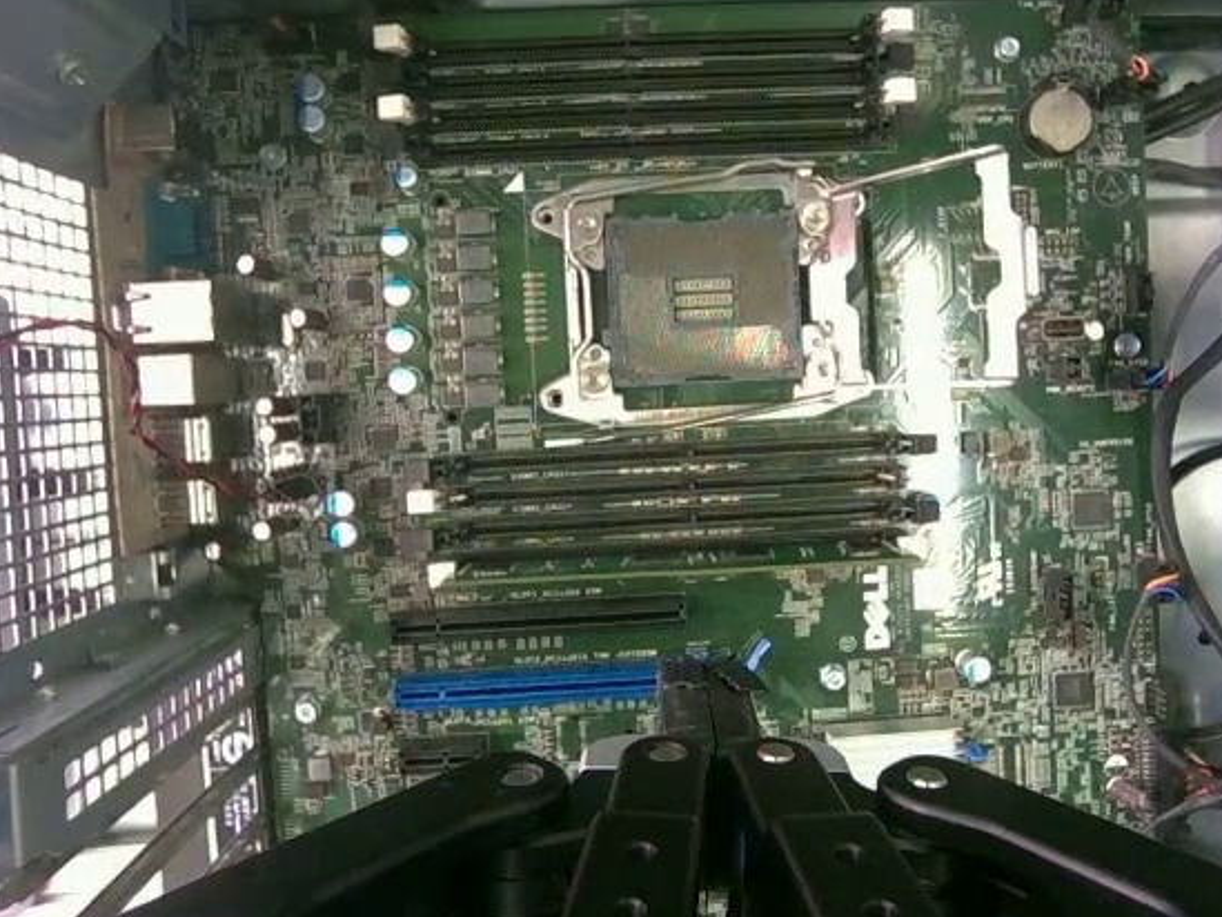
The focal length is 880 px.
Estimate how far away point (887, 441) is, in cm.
27.0
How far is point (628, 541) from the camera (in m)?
0.270
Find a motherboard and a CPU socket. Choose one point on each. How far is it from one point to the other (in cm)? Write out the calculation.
Motherboard: at (611, 343), depth: about 26.8 cm
CPU socket: at (684, 306), depth: about 26.9 cm
Gap in the image plane: about 2.5 cm
Depth gap = 26.9 - 26.8 = 0.1 cm
Straight-line distance = sqrt(gap in the image plane^2 + depth gap^2) = sqrt(2.5^2 + 0.1^2) = 2.5 cm
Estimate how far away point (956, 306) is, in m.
0.273
